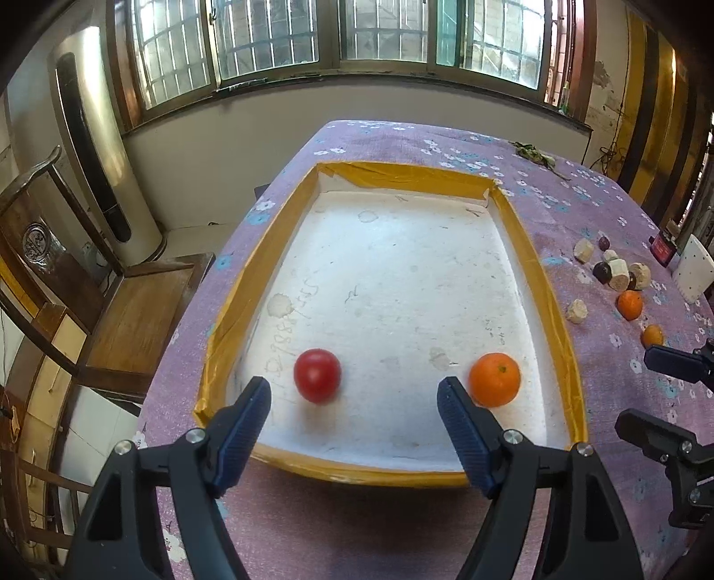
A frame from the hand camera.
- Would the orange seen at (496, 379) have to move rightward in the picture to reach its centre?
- No.
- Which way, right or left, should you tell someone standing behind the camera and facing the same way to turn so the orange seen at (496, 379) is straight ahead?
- Right.
